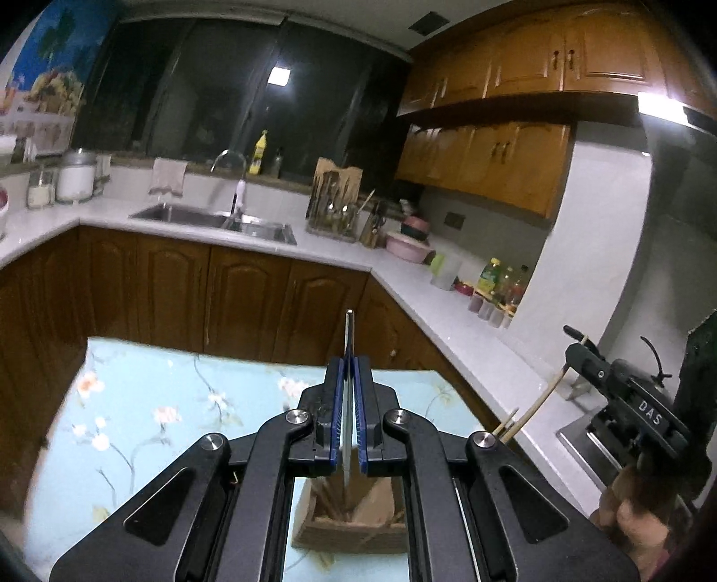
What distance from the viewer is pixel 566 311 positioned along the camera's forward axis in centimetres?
64.9

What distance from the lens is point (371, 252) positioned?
1.54m

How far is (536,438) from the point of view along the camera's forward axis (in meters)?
0.41

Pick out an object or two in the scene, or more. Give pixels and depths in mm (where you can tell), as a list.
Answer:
- white L-shaped counter (403, 278)
- open wooden box (359, 533)
- chopstick (532, 412)
- light-blue flowered tablecloth (157, 394): 347 mm
- utensil rack (334, 211): 1460 mm
- steel sink (215, 222)

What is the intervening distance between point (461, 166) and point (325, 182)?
2.319ft

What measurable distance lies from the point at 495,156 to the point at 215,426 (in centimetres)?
125.3

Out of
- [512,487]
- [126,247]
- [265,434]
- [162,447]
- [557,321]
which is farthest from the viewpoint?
[126,247]

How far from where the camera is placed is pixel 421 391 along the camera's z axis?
0.57m

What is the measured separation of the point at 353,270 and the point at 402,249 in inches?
18.51

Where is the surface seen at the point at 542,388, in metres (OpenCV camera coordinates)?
(0.567, 0.273, 0.613)

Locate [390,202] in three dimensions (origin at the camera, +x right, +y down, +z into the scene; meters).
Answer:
(0.318, -0.642, 1.843)

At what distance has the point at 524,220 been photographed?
3.253ft

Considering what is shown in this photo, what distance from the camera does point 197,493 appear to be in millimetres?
41

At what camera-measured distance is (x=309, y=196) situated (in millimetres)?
1566

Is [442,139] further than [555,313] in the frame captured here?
Yes

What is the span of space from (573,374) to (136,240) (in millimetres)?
1653

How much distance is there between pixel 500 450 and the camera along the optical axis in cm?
5.4

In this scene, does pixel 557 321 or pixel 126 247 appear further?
pixel 126 247
